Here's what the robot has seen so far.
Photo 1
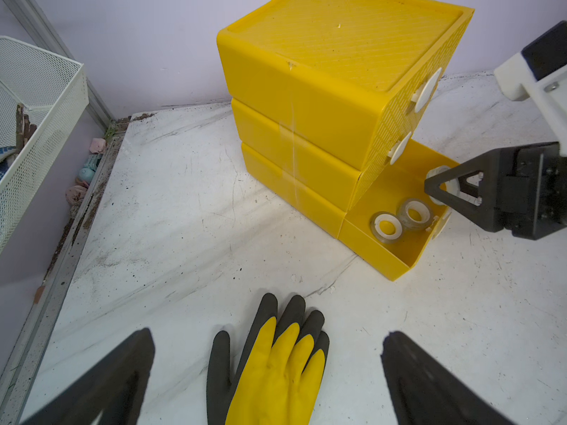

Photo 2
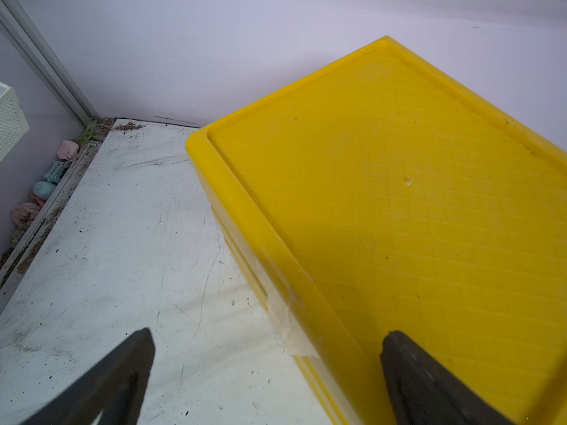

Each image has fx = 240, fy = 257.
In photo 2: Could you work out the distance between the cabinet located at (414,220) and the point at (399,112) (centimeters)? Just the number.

7.4

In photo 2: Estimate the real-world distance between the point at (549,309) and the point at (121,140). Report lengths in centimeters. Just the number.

55.0

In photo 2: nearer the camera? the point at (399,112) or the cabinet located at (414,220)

cabinet located at (414,220)

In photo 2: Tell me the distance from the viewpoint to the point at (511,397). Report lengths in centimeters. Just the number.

9.8

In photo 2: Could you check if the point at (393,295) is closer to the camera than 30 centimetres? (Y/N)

Y

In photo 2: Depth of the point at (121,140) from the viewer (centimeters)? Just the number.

42.7

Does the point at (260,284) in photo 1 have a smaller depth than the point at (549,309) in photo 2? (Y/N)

N

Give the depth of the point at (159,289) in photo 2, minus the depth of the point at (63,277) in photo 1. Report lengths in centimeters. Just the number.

-6.3

